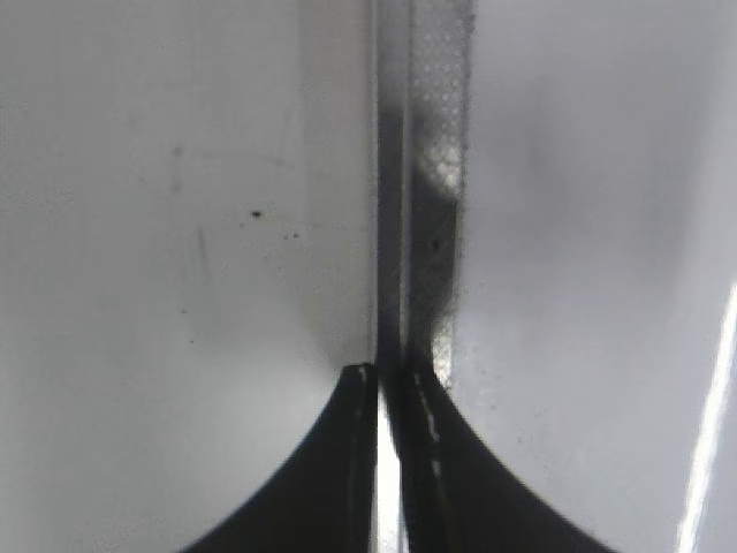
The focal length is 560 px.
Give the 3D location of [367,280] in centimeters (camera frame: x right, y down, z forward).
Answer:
(0.0, 0.5, 12.1)

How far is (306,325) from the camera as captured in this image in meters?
0.124

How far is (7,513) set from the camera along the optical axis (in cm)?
13.9

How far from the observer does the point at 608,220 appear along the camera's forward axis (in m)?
0.115

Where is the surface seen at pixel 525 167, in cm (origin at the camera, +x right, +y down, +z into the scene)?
(3.1, -1.8, 11.1)

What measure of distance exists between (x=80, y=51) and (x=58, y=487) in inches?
4.02

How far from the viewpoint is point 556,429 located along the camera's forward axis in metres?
0.131

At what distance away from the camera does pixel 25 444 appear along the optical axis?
0.134 m

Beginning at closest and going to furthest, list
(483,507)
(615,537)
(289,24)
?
(483,507)
(289,24)
(615,537)

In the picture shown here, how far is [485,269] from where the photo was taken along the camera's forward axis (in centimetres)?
11.8

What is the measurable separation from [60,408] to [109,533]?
37mm

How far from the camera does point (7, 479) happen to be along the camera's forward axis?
0.137 m

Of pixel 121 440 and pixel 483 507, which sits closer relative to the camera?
pixel 483 507

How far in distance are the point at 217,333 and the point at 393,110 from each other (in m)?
0.061

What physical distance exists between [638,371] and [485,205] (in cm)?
5.3

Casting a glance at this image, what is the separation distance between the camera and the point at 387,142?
0.110 metres

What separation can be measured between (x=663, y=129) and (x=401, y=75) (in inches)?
2.02

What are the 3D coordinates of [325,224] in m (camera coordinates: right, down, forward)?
(-0.009, -0.007, 0.116)

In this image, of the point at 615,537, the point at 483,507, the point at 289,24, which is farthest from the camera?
the point at 615,537

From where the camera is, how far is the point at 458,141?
10.9cm

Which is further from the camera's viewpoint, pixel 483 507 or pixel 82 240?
pixel 82 240

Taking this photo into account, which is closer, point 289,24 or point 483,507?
point 483,507

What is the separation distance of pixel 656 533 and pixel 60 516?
0.148m
